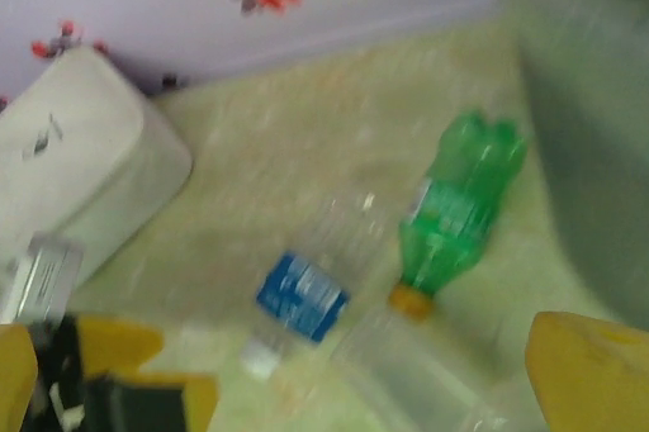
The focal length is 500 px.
Q: The blue label seen at (298,294) is the destination. Which way should the green bottle seen at (448,224) be pushed: left or right?
A: left
Q: Is the green bottle seen at (448,224) narrow enough for the jaws at an opening of 7 cm?
A: Yes
Q: The gripper's maximum opening is 10 cm. Is the blue label seen at (298,294) too wide to go between the fingers?
A: No
Q: quick one: in the image, would the green bottle seen at (448,224) go down or up to get to the blue label seen at (298,294)?
A: down
